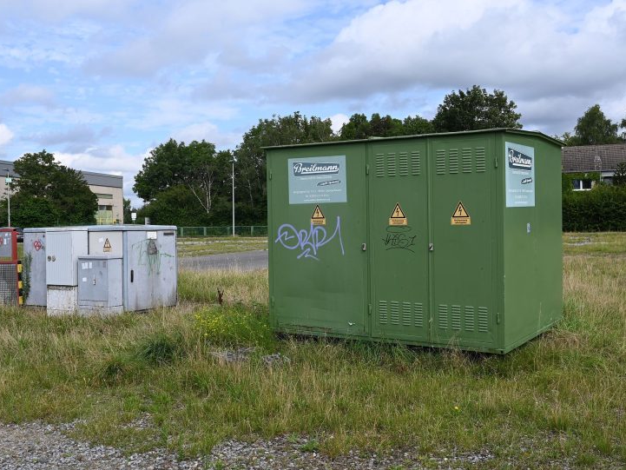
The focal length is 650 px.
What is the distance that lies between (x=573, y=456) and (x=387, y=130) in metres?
71.0

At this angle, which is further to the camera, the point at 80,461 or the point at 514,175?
the point at 514,175

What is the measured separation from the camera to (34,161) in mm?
66825

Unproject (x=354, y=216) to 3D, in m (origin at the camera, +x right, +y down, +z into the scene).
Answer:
(0.47, -0.21, 7.34)

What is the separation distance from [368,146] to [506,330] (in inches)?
97.8

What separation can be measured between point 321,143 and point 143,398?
3.46 m

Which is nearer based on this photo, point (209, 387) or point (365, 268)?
point (209, 387)

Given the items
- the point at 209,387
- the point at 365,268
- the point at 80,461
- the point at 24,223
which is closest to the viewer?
the point at 80,461

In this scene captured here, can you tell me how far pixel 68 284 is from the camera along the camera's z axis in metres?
10.6

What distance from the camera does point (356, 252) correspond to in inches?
289

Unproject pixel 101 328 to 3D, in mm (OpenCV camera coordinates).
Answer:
(-3024, 1339, 9225)

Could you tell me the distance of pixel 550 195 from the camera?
7818mm

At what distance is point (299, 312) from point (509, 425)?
3.23m

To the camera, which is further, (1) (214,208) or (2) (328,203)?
(1) (214,208)

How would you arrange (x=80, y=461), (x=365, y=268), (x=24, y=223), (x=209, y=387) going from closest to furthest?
(x=80, y=461) < (x=209, y=387) < (x=365, y=268) < (x=24, y=223)

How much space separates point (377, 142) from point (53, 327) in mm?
5546

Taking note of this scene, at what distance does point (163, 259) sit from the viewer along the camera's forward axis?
11.1 metres

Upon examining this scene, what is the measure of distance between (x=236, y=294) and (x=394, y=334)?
530 cm

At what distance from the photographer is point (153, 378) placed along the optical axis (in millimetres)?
6574

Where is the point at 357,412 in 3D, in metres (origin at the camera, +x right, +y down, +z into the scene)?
(0.36, 1.45, 5.26)

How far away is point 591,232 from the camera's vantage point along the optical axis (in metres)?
50.4

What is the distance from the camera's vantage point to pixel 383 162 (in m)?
7.15

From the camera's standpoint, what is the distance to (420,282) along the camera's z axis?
691 cm
